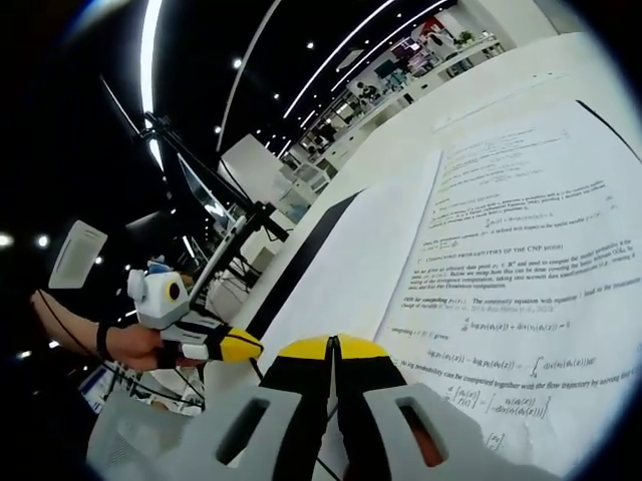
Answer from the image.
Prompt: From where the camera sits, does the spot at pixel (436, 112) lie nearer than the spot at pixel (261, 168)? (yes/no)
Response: yes

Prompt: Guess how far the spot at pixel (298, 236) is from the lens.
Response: 0.500m

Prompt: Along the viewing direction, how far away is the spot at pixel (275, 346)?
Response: 0.203m

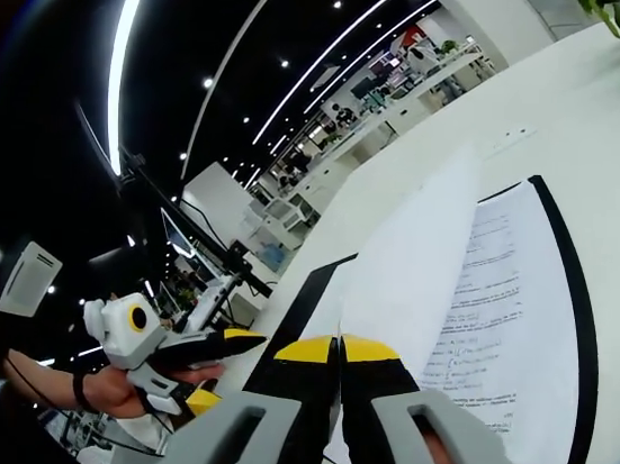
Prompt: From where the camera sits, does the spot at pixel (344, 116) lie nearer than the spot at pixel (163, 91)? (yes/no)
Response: no

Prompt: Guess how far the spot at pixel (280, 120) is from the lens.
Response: 5.510m

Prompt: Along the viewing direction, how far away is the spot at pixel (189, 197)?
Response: 4.445m

